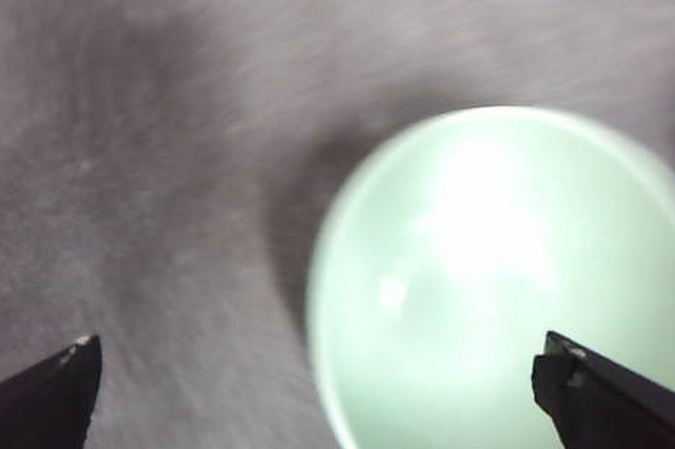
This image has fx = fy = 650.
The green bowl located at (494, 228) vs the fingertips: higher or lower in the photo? Higher
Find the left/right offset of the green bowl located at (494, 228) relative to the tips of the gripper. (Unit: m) 0.065 meters to the right
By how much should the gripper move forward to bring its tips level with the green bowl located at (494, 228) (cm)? About 11.6 centimeters
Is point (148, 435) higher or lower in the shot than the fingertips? Lower
